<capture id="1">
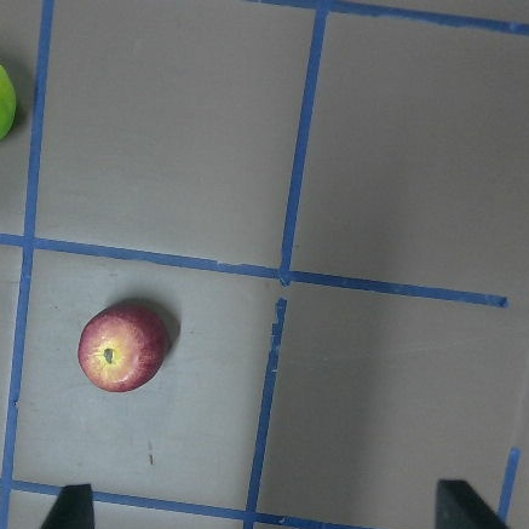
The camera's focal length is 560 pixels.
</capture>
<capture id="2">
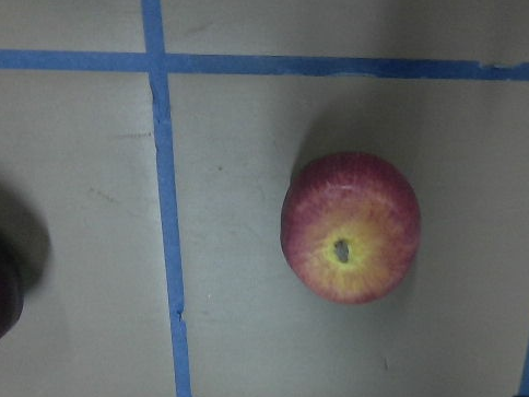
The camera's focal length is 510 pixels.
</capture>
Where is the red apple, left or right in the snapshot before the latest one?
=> Left
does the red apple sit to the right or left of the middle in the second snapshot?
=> Right
